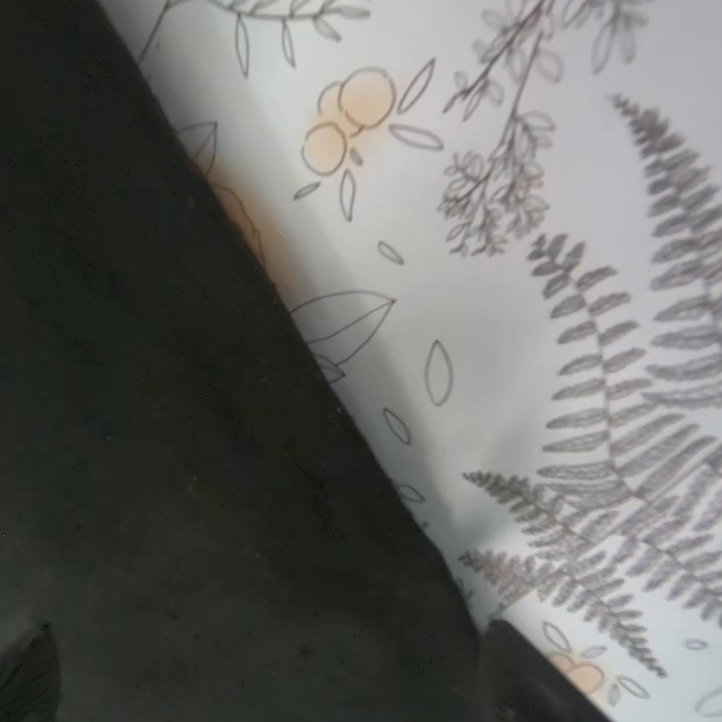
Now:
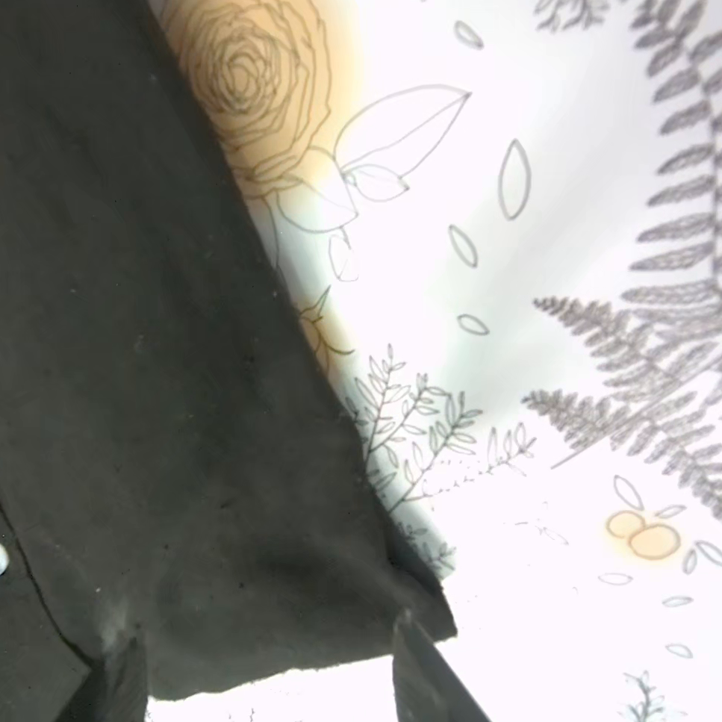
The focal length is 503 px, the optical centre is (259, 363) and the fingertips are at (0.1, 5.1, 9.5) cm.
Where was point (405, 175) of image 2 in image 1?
[341, 364]
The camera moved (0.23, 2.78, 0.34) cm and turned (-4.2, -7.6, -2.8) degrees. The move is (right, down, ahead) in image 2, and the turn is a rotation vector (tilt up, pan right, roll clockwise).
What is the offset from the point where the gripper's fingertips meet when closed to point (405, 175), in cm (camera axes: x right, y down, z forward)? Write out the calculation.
Match in image 1: (341, 364)
Lens distortion: small
Without the rotation = (341, 364) rotated by (4.2, 7.6, 2.8) degrees = (412, 332)
Parallax in y = 332 − 175 = 157 px
Pixels from centre = 332 − 363 = -31 px
Depth = (focal length × move down − pixels from centre × move ahead) ÷ parallax = (503 × 2.78 − (-31) × 0.34) ÷ 157 = (1398.34 − (-10.54)) ÷ 157 = 1408.88 ÷ 157 = 9.0 cm
Right of the camera ≈ 2.6 cm
Down from the camera ≈ -3.1 cm
Offset = (right, down, depth) − fingertips = (2.6, -3.1, 9.0) − (0.1, 5.1, 9.5) = (2.5, -8.2, -0.5) cm
Between the fingers? no
